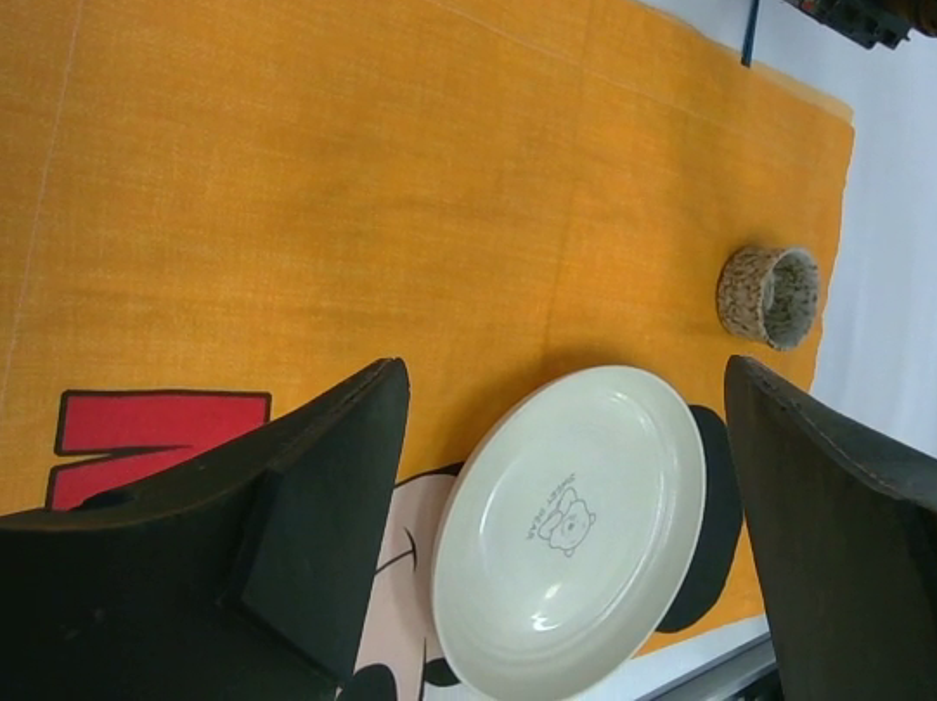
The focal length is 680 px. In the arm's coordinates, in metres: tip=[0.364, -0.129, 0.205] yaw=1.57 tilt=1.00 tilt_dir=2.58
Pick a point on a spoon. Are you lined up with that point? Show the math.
Spoon: pixel (752, 9)
Where the gripper would land if lowered straight down: (297, 307)
Offset right in the picture ≈ 0.308 m
Offset up in the picture ≈ 0.183 m
Picture right, in the arm's axes = (cos(yaw), sin(yaw)) = (cos(1.57), sin(1.57)) = (0.001, 1.000)
Picture up, in the arm's axes = (-sin(yaw), cos(yaw)) = (-1.000, 0.001)
Move = offset right · picture right + offset up · picture up = 0.308 · (0.001, 1.000) + 0.183 · (-1.000, 0.001) = (-0.183, 0.308) m
Target = tip + move = (0.364, -0.129) + (-0.183, 0.308) = (0.181, 0.179) m
Distance to move = √((-0.183)² + 0.308²) = 0.358 m
Lined up (within 0.02 m)? 0.358 ≥ 0.02, so no
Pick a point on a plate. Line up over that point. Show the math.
Plate: pixel (577, 528)
Where the gripper would land if lowered straight down: (297, 307)
Offset right in the picture ≈ 0.161 m
Offset up in the picture ≈ -0.148 m
Picture right, in the arm's axes = (cos(yaw), sin(yaw)) = (cos(1.57), sin(1.57)) = (0.001, 1.000)
Picture up, in the arm's axes = (-sin(yaw), cos(yaw)) = (-1.000, 0.001)
Move = offset right · picture right + offset up · picture up = 0.161 · (0.001, 1.000) + (-0.148) · (-1.000, 0.001) = (0.148, 0.161) m
Target = tip + move = (0.364, -0.129) + (0.148, 0.161) = (0.512, 0.032) m
Distance to move = √(0.148² + 0.161²) = 0.219 m
Already lined up (within 0.02 m)? 0.219 ≥ 0.02, so no
